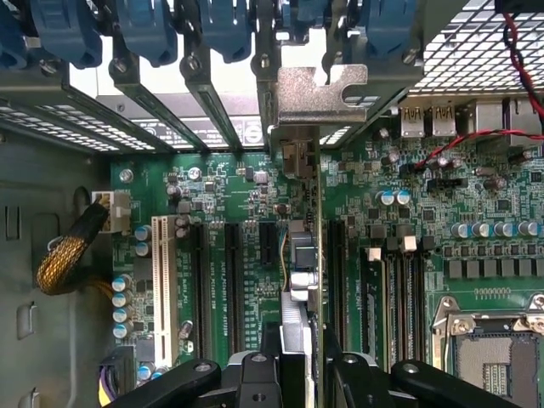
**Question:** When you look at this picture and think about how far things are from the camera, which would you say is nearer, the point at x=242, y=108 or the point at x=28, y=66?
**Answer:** point at x=28, y=66

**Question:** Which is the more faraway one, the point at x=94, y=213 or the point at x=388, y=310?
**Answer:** point at x=388, y=310

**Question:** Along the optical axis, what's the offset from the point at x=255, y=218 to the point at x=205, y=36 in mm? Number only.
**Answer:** -120

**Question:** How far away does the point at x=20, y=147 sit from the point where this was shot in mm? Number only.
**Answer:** 142

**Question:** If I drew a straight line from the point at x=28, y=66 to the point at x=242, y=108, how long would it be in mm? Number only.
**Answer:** 125

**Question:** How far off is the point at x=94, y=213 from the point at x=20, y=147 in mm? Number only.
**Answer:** 40

